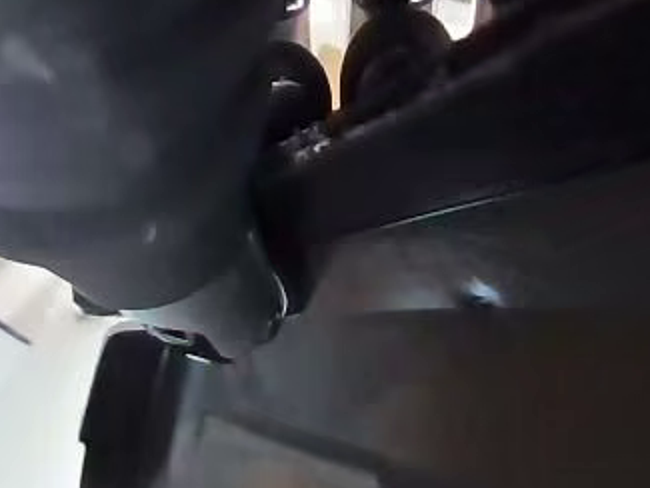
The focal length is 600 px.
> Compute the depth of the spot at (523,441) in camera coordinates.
89 millimeters from the camera.
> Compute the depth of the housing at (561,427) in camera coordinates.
85 millimeters from the camera.
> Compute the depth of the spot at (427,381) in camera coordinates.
100 millimeters from the camera.
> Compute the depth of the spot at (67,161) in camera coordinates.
64 millimeters from the camera.
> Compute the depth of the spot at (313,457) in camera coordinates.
121 millimeters from the camera.
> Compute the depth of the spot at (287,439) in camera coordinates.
127 millimeters from the camera.
